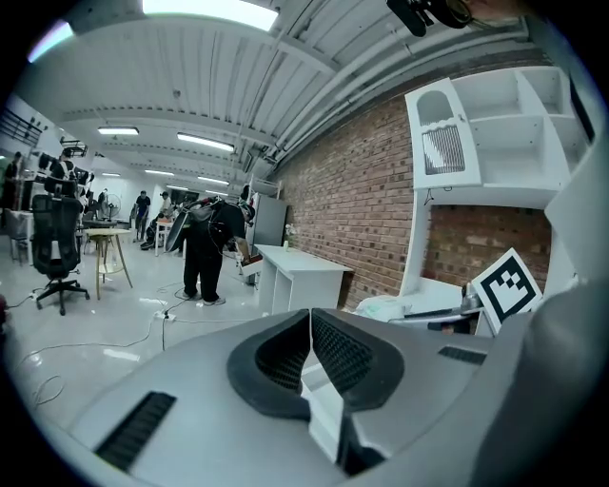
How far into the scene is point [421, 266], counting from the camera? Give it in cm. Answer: 66.6 cm.
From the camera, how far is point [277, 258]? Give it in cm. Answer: 118.9 cm.
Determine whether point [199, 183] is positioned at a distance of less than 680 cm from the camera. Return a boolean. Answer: True
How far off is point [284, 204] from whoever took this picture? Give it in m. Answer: 2.363 m.
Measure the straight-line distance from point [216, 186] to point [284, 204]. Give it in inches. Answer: 120.2 in.
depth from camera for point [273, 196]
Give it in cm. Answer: 288.5 cm.
